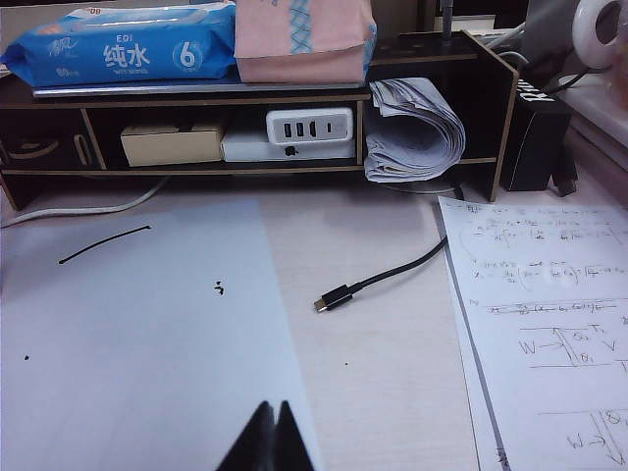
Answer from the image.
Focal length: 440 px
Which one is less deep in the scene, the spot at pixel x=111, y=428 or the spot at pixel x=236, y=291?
spot at pixel x=111, y=428
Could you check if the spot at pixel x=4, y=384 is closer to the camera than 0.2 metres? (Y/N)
N
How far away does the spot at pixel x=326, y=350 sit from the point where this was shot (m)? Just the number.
0.285
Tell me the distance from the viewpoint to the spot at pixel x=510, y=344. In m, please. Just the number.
0.281
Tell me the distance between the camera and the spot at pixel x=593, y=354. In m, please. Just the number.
0.272
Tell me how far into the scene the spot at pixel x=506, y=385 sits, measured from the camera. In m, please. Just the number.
0.256
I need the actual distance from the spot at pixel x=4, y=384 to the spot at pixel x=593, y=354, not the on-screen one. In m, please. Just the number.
0.360
